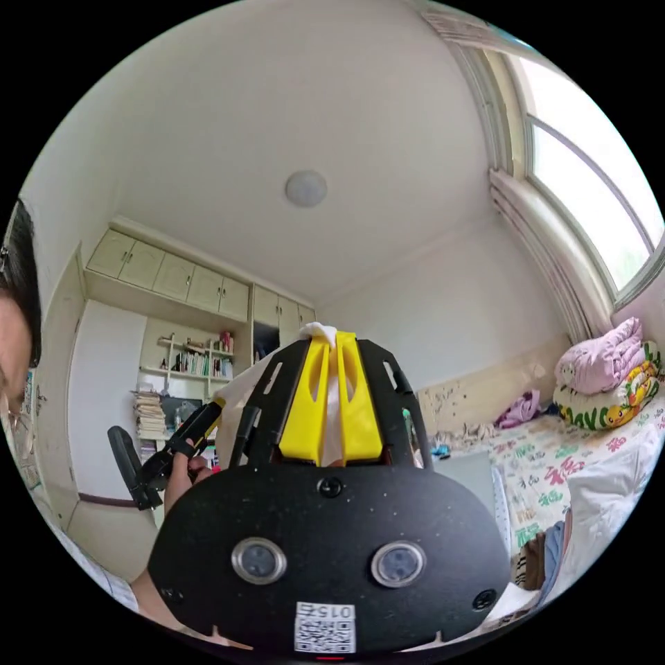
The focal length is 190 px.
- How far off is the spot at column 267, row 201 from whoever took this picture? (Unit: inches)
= 64.7
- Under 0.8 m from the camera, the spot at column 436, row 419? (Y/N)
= N
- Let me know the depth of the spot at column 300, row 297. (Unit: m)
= 3.311
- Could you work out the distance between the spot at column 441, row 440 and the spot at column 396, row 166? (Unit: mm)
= 2795
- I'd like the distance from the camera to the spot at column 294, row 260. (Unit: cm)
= 250.8
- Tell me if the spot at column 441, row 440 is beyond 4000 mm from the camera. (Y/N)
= N
